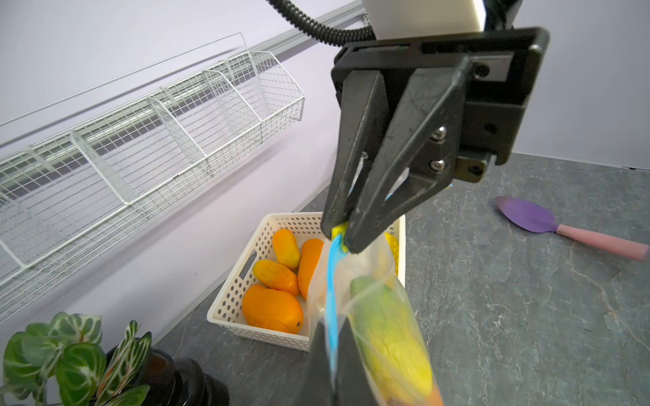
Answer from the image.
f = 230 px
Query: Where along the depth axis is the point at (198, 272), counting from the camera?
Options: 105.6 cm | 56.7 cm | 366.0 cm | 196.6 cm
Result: 56.7 cm
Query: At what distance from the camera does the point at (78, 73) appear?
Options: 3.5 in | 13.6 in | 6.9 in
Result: 13.6 in
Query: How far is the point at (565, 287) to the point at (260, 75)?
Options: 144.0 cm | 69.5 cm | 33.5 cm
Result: 69.5 cm
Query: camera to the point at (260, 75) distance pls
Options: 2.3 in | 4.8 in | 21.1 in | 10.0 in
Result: 21.1 in
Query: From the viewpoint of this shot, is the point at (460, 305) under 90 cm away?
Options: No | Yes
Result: Yes
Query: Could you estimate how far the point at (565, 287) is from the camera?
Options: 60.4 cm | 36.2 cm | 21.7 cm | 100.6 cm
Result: 36.2 cm
